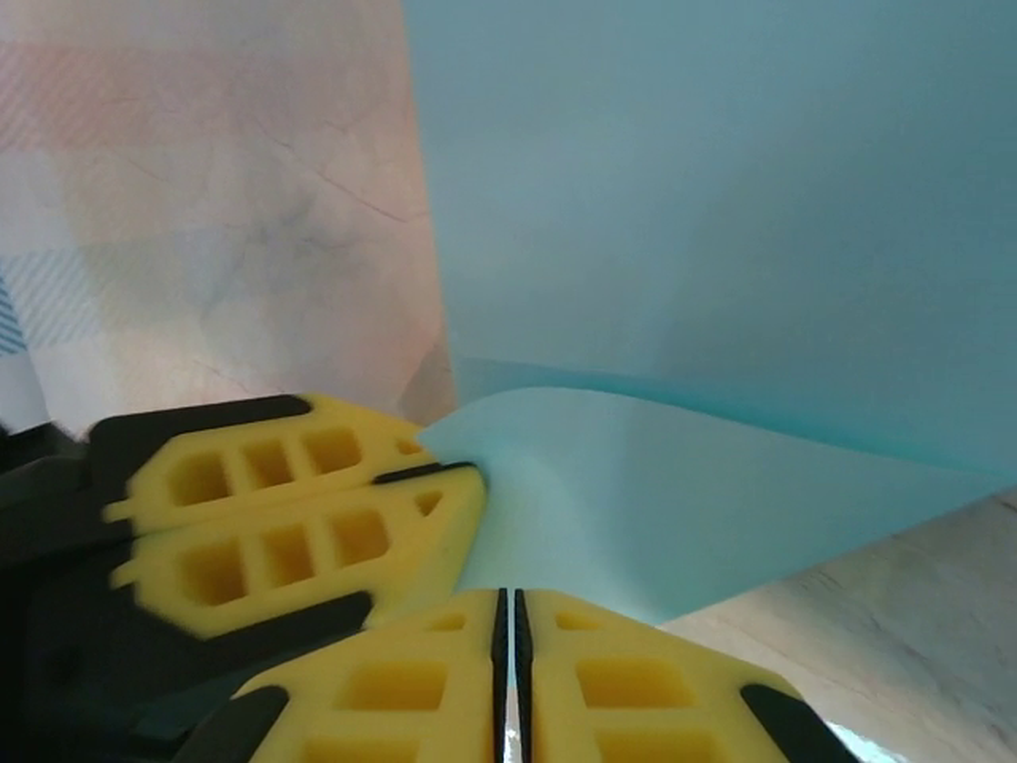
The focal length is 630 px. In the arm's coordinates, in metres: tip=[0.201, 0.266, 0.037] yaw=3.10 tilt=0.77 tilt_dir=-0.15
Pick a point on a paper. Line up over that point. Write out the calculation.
Paper: pixel (647, 509)
Where the gripper would land: (605, 547)
Offset right in the picture ≈ 0.008 m
Offset up in the picture ≈ 0.011 m
Picture right, in the arm's axes = (cos(yaw), sin(yaw)) = (cos(3.10), sin(3.10)) = (-0.999, 0.042)
Picture up, in the arm's axes = (-sin(yaw), cos(yaw)) = (-0.042, -0.999)
Move = offset right × picture right + offset up × picture up = 0.008 × (-0.999, 0.042) + 0.011 × (-0.042, -0.999) = (-0.008, -0.011) m
Goal = tip + move = (0.201, 0.266) + (-0.008, -0.011) = (0.193, 0.255) m
Distance to move = √((-0.008)² + (-0.011)²) = 0.014 m
Lined up before moving (within 0.02 m)? 0.014 < 0.02, so yes
